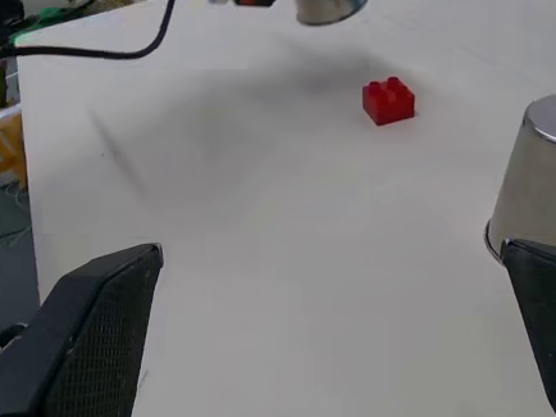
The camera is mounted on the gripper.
The depth of the point at (374, 104) is 0.38 metres.
The straight-line distance between the red block at (388, 99) and the point at (285, 131) is 0.08 metres.
The red block at (388, 99) has a depth from the camera of 0.37 metres.
The estimated distance from the point at (352, 140) to the point at (374, 104) is 0.03 metres.
